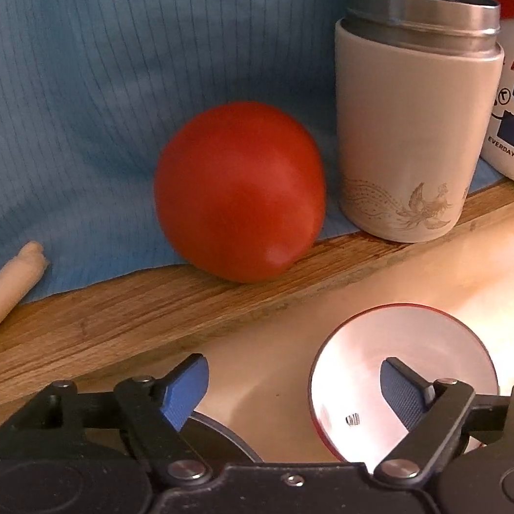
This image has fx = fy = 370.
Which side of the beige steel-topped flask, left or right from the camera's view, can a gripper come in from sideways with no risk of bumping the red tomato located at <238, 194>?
Right.
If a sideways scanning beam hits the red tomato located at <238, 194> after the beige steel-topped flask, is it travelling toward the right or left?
Left.
